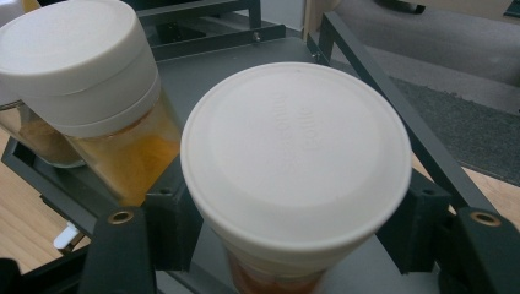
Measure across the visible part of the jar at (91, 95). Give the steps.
Real size ≈ 5.1 cm
Edges: (57, 129), (146, 43)
Size in the image = √((146 − 57)² + (129 − 43)²) = 124 px
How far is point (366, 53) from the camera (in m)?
0.21
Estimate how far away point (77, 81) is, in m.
0.09
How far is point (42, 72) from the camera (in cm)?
8.5
